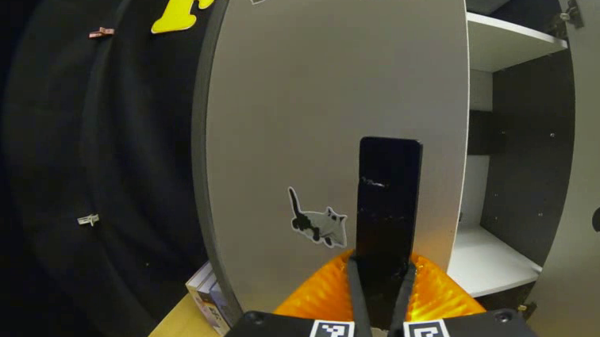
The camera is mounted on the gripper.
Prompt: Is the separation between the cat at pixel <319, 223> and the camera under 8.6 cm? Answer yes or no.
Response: no

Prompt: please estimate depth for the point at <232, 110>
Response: 18.2 cm

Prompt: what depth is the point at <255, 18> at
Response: 16.5 cm

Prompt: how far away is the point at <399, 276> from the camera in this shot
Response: 11.3 cm

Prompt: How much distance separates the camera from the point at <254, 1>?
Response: 16.3 cm

